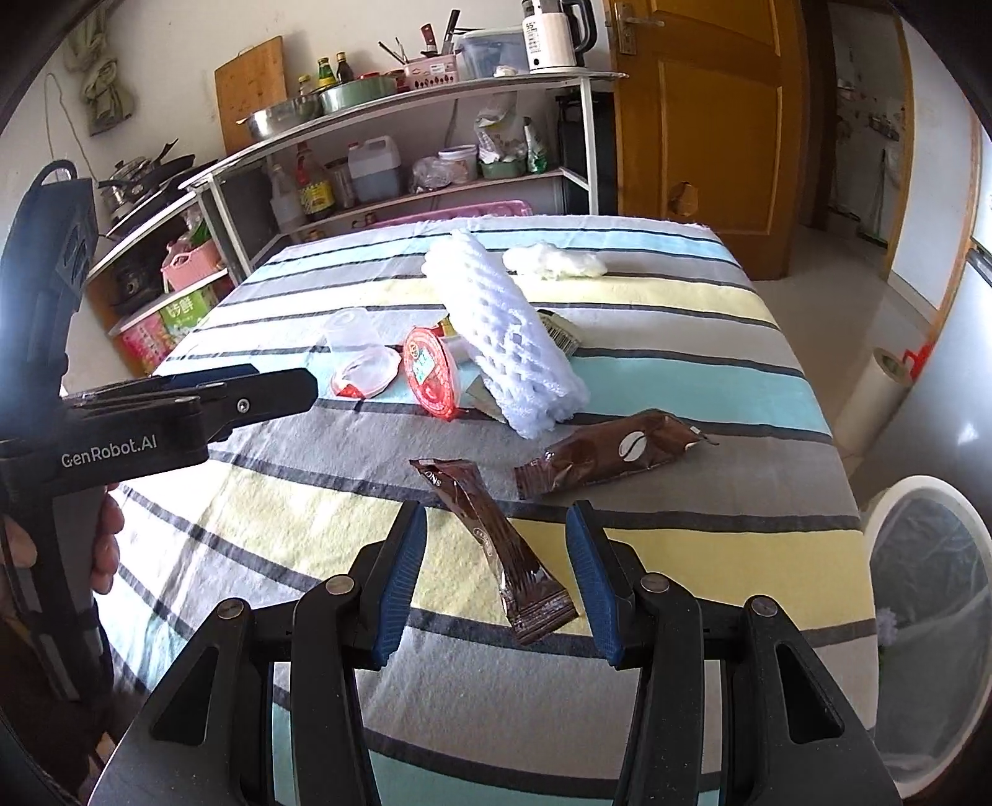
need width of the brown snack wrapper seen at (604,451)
23 mm
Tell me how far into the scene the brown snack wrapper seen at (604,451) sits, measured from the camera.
147 mm
